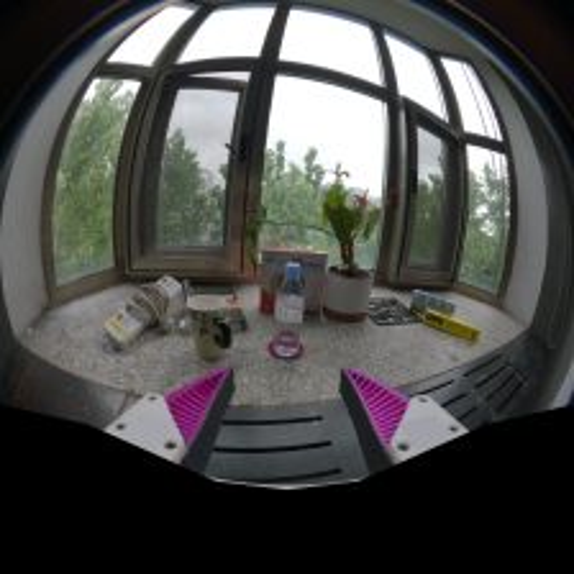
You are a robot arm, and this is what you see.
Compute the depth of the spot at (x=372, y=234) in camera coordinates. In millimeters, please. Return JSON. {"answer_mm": 1099}
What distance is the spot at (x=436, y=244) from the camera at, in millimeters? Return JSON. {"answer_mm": 1152}
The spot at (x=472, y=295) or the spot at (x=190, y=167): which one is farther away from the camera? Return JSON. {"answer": "spot at (x=472, y=295)"}
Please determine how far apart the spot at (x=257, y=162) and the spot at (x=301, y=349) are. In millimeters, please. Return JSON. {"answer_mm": 720}
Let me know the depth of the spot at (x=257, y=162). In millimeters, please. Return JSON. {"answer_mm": 801}
